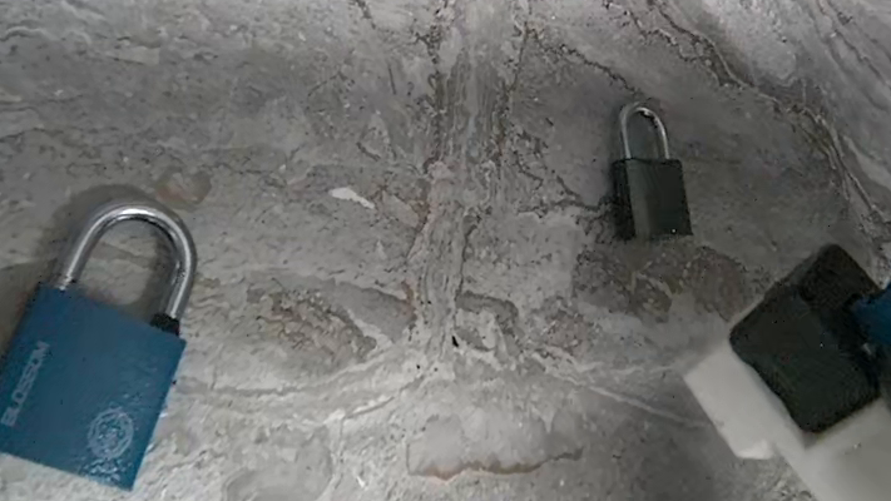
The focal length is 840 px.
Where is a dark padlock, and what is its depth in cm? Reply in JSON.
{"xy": [649, 196], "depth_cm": 31.6}
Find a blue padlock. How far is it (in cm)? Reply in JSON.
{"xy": [90, 362], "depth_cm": 19.2}
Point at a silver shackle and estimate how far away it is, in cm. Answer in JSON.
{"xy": [115, 211], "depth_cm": 20.9}
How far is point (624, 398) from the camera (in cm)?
30.1
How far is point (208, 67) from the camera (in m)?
0.238
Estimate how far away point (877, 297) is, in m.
0.208
